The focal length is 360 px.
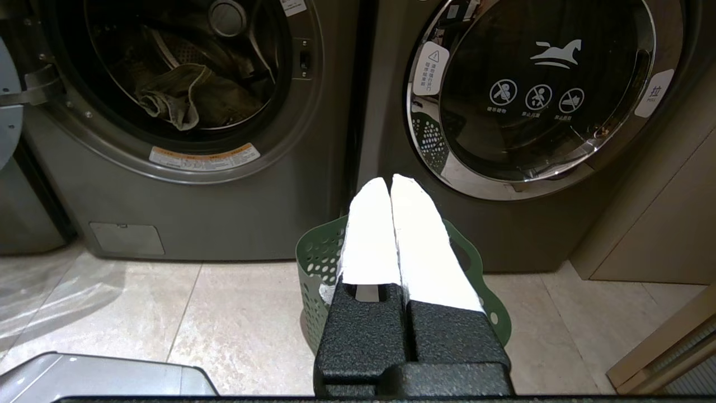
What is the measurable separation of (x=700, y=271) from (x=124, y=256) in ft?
5.534

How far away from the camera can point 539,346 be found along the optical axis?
3.051 ft

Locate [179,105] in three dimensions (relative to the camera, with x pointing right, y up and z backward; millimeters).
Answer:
(-407, 215, -815)

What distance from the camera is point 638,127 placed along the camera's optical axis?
772 mm

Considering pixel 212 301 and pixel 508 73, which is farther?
pixel 212 301

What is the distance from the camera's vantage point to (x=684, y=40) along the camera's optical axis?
678 millimetres

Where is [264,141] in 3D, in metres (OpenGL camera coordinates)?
(-0.216, 0.135, -0.823)

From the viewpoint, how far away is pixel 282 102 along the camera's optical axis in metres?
0.777

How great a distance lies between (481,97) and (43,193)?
105.9 centimetres

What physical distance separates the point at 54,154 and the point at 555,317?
1.293 metres

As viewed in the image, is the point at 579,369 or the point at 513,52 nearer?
the point at 513,52

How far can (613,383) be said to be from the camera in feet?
2.789

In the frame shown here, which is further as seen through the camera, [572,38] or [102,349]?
[102,349]

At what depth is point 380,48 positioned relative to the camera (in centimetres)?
67.7

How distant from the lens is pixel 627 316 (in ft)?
3.358

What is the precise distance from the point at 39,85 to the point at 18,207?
39.0cm

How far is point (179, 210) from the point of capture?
34.65 inches

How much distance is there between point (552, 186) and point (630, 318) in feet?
1.664

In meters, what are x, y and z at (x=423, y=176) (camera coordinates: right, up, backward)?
(0.146, 0.056, -0.835)

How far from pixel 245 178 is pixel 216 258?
0.954 feet

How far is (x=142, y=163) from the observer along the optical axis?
2.652 feet
